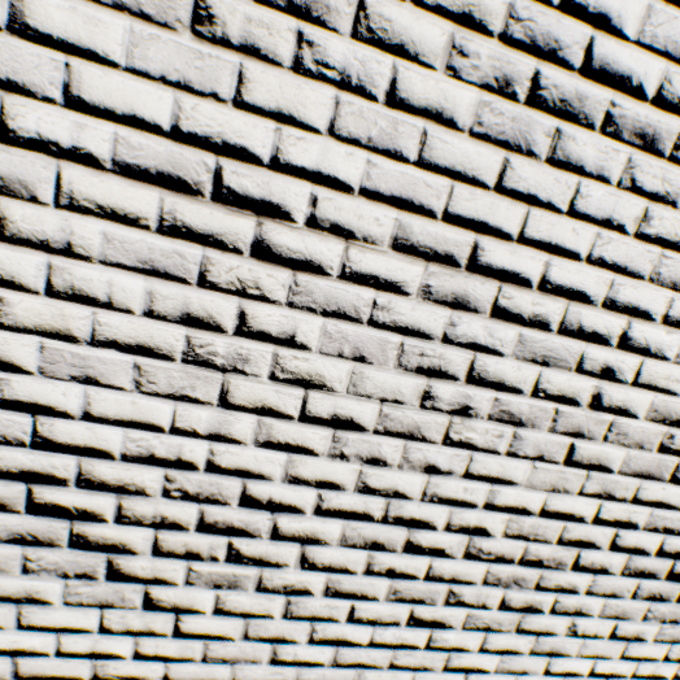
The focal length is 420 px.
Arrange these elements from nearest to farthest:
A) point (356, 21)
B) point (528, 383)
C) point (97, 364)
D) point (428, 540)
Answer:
1. point (356, 21)
2. point (97, 364)
3. point (528, 383)
4. point (428, 540)

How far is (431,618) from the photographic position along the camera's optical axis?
5.52 feet

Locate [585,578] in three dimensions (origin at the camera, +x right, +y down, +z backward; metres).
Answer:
(1.04, 1.01, -1.80)

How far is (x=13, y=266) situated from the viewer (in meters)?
1.04

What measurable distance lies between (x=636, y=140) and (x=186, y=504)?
179 centimetres

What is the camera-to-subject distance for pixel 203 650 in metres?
1.49

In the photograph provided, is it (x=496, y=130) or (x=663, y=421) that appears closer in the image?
(x=496, y=130)

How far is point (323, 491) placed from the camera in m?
1.42

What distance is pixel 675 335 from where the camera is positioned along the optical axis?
1542mm

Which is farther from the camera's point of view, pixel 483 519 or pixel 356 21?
pixel 483 519

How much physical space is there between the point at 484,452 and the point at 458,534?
35 centimetres

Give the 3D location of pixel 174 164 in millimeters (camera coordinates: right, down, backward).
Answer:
(-429, -452, -1064)

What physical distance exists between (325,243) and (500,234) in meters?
0.54

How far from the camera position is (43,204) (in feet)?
3.35

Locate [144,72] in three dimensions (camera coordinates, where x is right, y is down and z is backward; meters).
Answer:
(-0.47, -0.65, -1.00)

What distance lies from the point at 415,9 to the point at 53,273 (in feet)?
3.79

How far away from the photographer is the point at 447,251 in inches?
50.5

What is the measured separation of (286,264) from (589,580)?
1.85m

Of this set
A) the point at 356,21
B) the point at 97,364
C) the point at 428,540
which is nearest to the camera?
the point at 356,21

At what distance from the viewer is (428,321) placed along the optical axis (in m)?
1.33

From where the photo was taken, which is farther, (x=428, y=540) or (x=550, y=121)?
(x=428, y=540)

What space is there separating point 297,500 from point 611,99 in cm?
155

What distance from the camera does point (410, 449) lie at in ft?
4.74
